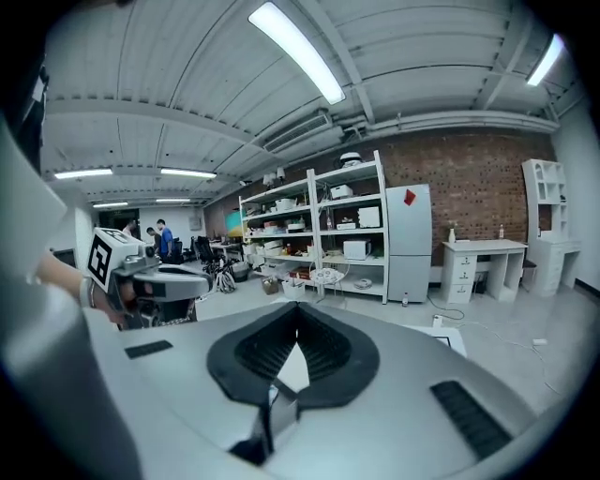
Of the point at x=413, y=237 and the point at x=216, y=144, is the latter farther from the camera?
A. No
B. Yes
Answer: B.
I want the depth gap: how far behind the point at x=360, y=154 is the point at x=298, y=193?
A. 0.76 m
B. 1.17 m
Answer: A.
I want the one farther from the camera, the point at x=232, y=161 or the point at x=335, y=144.
A. the point at x=232, y=161
B. the point at x=335, y=144
Answer: A.
How far does the camera sit from the point at x=175, y=172?
A. 2.21 m
B. 4.38 m
C. 1.57 m
D. 3.11 m
Answer: A.
Give me the direct distance from the point at x=216, y=144 to the point at x=335, y=144.
A. 2.26 m
B. 3.72 m
Answer: A.
Give me the direct distance from the point at x=232, y=161 to the point at x=298, y=193.
A. 1.86 m
B. 1.31 m
C. 0.65 m
D. 0.92 m
Answer: A.
